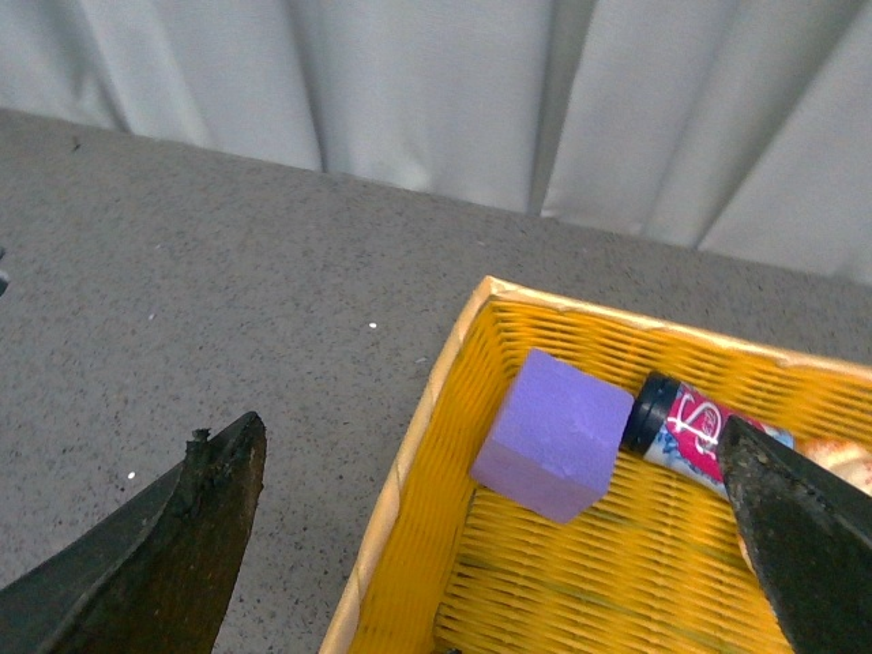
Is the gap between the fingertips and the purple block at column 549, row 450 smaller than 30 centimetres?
Yes.
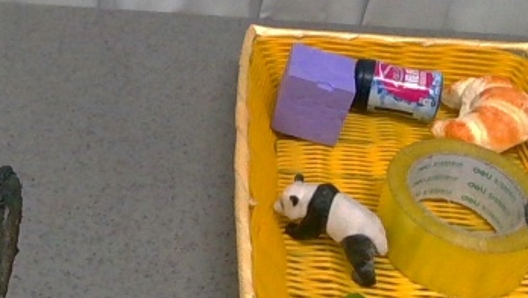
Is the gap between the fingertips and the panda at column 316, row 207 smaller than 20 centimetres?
No.
